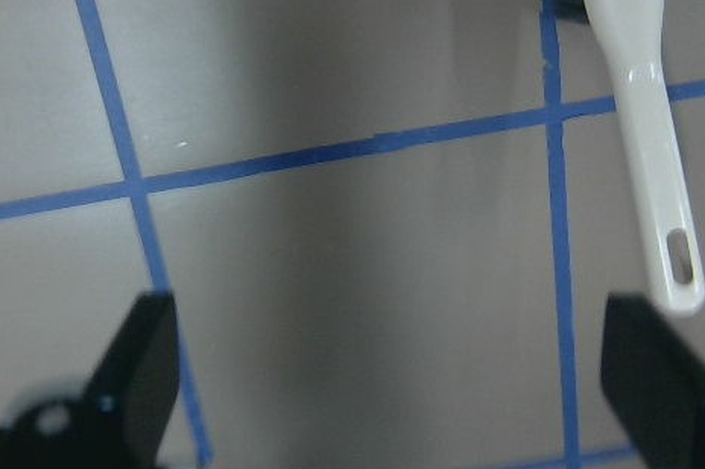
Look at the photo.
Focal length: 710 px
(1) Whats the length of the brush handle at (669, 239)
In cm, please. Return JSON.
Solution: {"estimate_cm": 12.2}
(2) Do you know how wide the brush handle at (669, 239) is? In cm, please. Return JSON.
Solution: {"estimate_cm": 2.3}
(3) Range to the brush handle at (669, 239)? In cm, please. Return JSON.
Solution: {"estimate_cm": 33.9}
